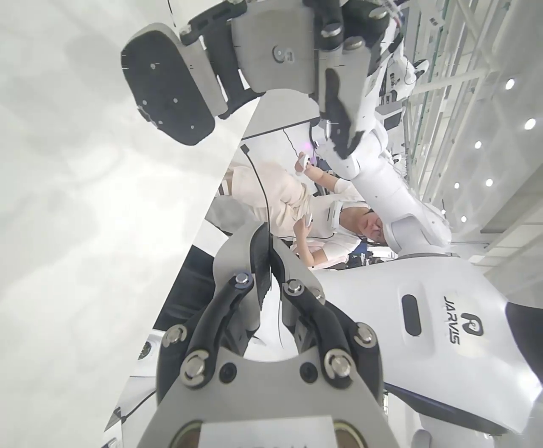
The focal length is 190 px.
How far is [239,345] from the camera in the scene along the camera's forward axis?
0.273ft

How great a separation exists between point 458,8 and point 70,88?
17.616 ft

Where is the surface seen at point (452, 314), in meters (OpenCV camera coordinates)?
(0.300, 0.138, 0.301)

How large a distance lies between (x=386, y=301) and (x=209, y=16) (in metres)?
0.449

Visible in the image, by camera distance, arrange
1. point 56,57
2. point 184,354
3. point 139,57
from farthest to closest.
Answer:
1. point 56,57
2. point 139,57
3. point 184,354

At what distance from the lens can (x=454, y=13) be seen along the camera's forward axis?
299.4cm

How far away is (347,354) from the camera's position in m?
0.060

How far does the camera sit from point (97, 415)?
23.3 centimetres

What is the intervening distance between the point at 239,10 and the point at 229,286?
14.7cm

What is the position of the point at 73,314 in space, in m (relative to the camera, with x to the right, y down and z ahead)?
(-0.220, 0.099, 0.215)

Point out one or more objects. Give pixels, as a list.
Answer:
- ceiling lights [529, 124]

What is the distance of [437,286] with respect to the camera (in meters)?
0.332

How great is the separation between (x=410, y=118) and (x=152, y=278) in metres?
5.323

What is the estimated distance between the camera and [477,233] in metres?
3.411

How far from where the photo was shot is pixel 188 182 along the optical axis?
14.03 inches

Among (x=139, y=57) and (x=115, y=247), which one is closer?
(x=139, y=57)

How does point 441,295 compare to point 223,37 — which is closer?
point 223,37

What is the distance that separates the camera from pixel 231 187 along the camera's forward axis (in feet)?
2.774
